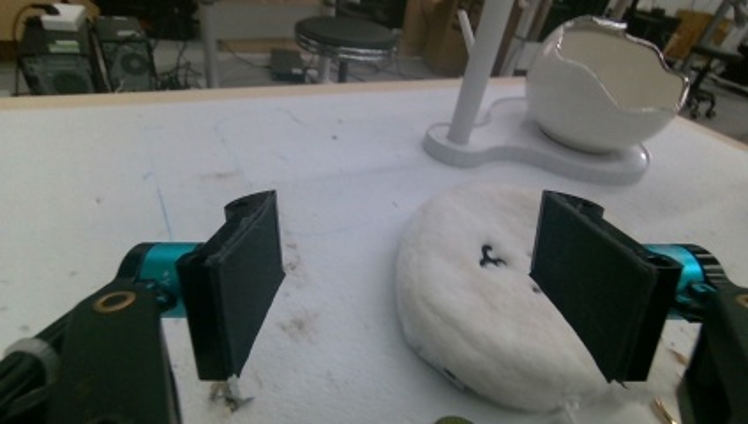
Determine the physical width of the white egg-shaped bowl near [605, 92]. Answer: I'd put it at 0.13 m.
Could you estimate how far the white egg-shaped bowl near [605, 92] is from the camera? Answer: Around 0.31 m.
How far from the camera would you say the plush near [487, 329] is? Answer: Roughly 0.16 m from the viewpoint.
